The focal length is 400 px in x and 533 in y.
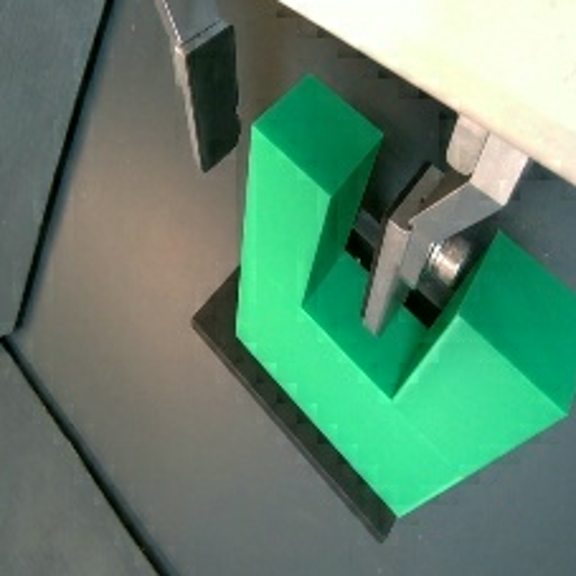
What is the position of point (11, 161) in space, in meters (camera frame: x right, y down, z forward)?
(-0.187, -0.065, 0.259)

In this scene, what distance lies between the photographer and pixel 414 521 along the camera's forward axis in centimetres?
20.5

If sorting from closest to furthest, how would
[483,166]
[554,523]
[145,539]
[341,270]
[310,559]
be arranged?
[483,166]
[341,270]
[554,523]
[310,559]
[145,539]

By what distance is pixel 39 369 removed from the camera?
1.005 ft

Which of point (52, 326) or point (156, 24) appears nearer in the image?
point (156, 24)

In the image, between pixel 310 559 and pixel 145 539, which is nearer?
pixel 310 559

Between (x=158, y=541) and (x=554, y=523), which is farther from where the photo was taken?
(x=158, y=541)

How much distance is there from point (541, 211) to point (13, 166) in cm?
31.0

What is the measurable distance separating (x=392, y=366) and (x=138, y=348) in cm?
18.5

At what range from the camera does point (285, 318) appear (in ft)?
0.523

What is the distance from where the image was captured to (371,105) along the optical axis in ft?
0.644

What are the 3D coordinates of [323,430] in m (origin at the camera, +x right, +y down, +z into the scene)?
(0.016, 0.050, 0.184)

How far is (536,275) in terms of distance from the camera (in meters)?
0.112

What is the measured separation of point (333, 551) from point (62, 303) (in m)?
0.232

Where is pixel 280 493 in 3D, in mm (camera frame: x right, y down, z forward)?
(-5, 92, 233)

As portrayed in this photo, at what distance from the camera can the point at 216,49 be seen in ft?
0.467

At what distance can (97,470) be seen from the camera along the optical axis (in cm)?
29.0

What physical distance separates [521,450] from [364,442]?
7.8 cm

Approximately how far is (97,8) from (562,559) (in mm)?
334

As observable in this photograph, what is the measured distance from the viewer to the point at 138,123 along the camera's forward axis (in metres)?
0.249

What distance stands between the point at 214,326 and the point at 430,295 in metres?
0.105

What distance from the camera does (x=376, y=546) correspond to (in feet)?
0.700

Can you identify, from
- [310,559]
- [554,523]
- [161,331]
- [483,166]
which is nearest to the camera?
[483,166]
